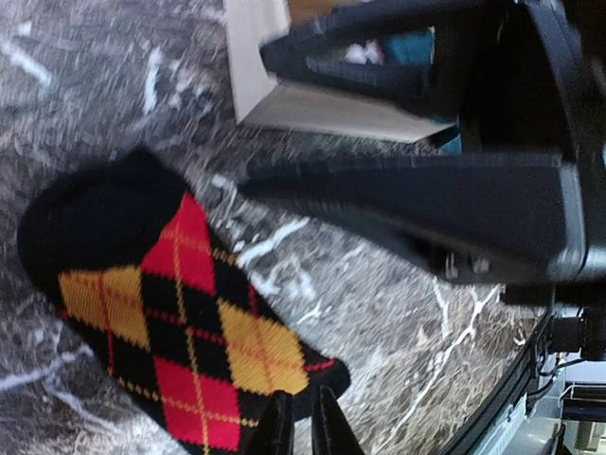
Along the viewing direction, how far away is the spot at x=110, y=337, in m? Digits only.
0.111

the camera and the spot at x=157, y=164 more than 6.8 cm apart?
yes

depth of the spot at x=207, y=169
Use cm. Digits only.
15.7

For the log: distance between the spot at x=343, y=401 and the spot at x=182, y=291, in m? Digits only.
0.122

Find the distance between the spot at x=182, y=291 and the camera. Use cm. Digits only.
13.1

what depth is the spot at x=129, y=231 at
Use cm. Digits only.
10.4

